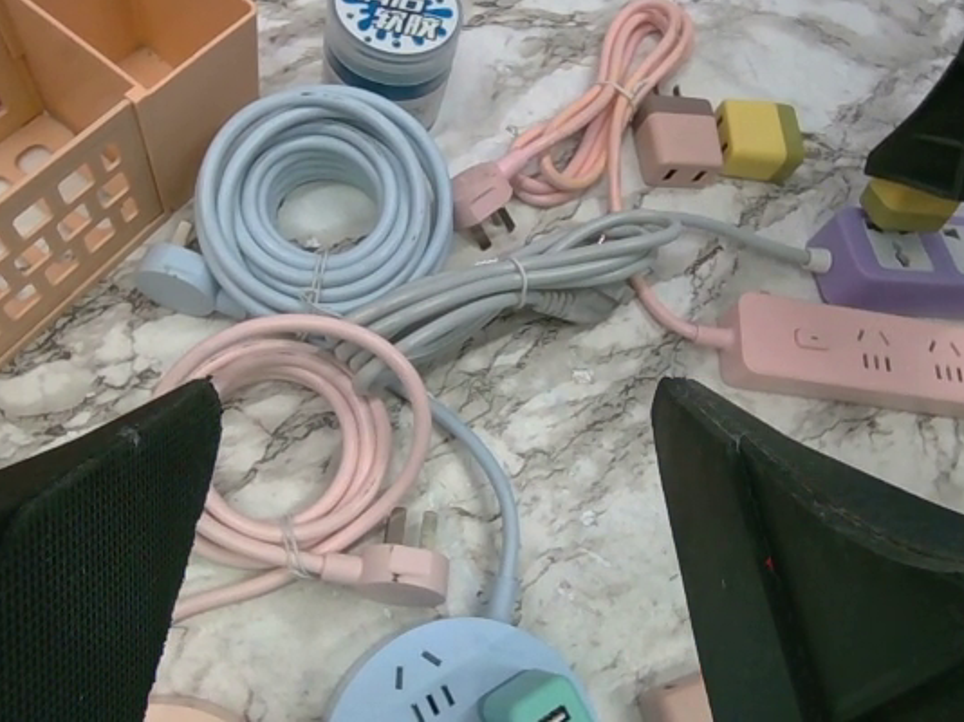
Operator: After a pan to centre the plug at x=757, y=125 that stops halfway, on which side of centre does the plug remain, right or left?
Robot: right
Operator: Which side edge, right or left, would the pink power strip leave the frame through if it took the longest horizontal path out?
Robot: left
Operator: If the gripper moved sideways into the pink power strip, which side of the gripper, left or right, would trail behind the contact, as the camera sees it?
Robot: left
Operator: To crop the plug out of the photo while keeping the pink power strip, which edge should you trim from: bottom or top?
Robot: top
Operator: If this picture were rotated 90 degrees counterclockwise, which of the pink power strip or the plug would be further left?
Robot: the plug
